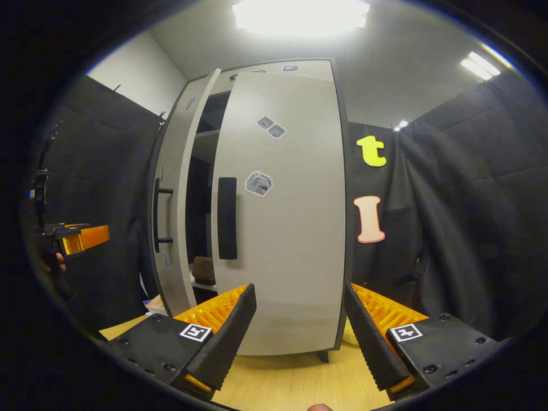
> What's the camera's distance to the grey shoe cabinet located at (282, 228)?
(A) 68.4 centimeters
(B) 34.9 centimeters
B
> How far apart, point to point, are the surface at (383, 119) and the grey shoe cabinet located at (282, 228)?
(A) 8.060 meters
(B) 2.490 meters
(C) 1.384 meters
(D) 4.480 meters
C
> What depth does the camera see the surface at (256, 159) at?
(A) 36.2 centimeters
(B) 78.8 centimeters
A
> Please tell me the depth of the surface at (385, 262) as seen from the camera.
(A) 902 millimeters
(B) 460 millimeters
A
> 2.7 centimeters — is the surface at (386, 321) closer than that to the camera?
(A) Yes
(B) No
B
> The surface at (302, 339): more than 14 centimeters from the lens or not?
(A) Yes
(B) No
A
